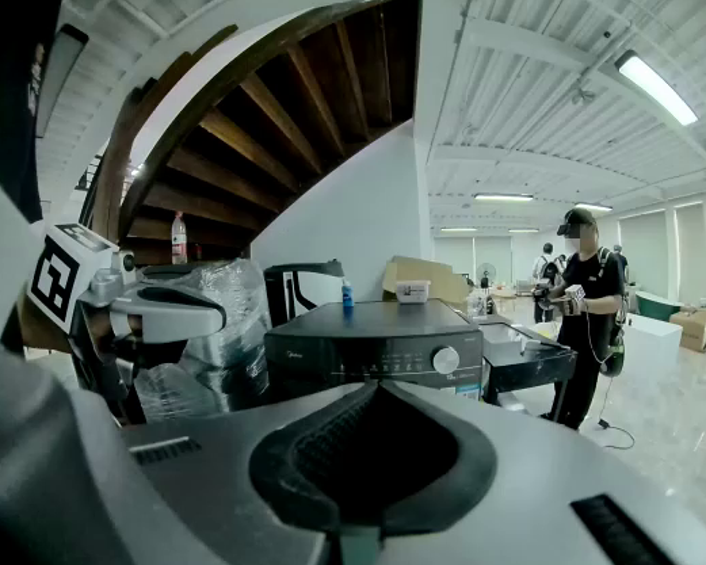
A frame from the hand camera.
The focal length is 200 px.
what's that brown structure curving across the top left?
a wooden staircase
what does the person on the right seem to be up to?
they seem to be handling or operating some handheld gear with a cable.
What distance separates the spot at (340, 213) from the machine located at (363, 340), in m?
1.63 m.
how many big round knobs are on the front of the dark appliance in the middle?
there is one round knob.
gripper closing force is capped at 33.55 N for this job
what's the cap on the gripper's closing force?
the closing force is capped at 33.55 N.
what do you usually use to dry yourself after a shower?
a towel
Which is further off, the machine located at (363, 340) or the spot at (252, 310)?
The spot at (252, 310).
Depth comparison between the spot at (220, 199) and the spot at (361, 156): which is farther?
The spot at (361, 156).
